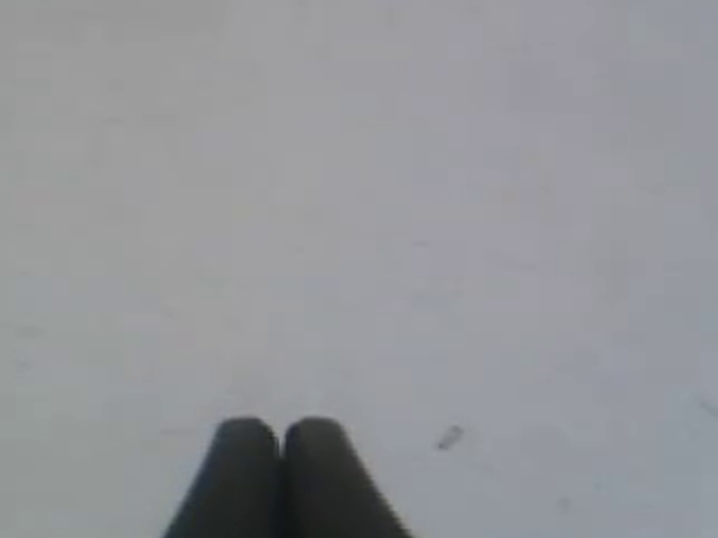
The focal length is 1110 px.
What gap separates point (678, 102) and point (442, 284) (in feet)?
0.205

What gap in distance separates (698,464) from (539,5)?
10.8 cm

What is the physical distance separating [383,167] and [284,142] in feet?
0.074

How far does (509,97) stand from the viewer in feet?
0.789

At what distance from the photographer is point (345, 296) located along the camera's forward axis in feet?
0.820

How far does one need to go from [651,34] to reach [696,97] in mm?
16

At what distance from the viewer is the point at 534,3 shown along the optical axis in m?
0.236

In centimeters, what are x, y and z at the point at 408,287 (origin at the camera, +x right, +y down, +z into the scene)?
(1.1, 0.4, 24.9)

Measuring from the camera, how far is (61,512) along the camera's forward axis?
26.2 cm

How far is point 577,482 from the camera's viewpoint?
0.847 feet

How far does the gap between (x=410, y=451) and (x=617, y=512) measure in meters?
0.049

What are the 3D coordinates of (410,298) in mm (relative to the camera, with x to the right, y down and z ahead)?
(11, 7, 250)

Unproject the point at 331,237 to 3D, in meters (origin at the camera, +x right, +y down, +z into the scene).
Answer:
(-0.006, -0.007, 0.247)

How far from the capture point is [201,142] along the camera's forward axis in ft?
0.798

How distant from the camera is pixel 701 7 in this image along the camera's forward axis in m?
0.236

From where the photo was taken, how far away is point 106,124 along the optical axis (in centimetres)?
24.3

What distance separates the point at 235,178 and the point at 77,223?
0.038m

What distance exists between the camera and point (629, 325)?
0.250m
